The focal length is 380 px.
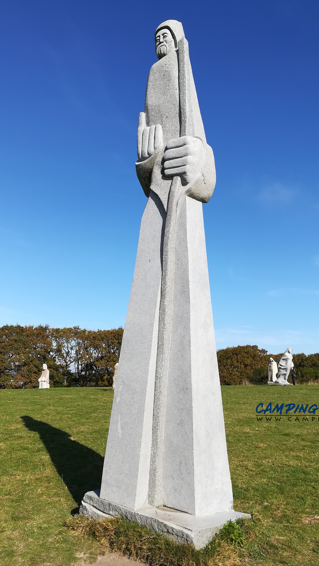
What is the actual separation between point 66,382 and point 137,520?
21628 mm

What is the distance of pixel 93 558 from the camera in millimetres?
3107

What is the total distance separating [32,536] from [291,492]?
3.10 metres

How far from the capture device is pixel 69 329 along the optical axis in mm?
24469

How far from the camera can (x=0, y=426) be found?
8234 millimetres

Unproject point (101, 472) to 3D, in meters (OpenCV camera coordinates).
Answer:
(-0.85, 2.77, 5.55)

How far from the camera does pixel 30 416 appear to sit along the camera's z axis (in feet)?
30.9

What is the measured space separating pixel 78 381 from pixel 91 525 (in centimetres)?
2195

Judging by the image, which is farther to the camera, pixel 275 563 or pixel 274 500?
pixel 274 500

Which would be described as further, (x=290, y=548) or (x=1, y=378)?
(x=1, y=378)

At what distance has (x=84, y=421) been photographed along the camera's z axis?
9.01m

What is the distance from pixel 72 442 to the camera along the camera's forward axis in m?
7.15

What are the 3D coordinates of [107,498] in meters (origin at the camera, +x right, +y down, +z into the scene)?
(-0.50, 2.06, 3.64)

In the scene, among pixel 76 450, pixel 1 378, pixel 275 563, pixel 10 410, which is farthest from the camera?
pixel 1 378

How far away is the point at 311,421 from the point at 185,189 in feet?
25.7

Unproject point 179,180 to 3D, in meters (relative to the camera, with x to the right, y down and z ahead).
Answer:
(0.20, -1.04, 3.87)

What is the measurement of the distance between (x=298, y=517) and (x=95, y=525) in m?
2.13

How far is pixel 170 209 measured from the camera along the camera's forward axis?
12.6 ft

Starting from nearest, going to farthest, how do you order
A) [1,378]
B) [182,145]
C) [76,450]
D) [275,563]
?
[275,563] < [182,145] < [76,450] < [1,378]

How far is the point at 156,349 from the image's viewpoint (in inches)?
146

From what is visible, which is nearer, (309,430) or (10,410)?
(309,430)

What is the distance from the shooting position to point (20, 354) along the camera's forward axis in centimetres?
2233

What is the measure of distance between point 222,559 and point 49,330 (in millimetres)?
22248
